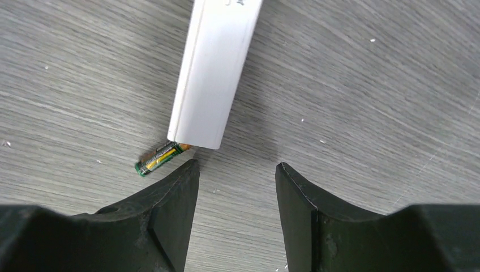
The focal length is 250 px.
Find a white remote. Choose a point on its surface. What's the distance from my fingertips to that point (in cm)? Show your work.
Where the fingertips would meet: at (236, 164), depth ≈ 14.9 cm
White remote: at (218, 68), depth ≈ 10.0 cm
Forward = object depth - fingertip depth = 10.0 - 14.9 = -4.9 cm
Right of the fingertips ≈ -0.6 cm
Down from the fingertips ≈ -4.5 cm
Distance = √(forward² + right² + down²) = √((-4.9)² + (-0.6)² + (-4.5)²) = 6.7 cm
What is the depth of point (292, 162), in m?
0.162
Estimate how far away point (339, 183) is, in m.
0.176
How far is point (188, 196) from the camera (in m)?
0.118
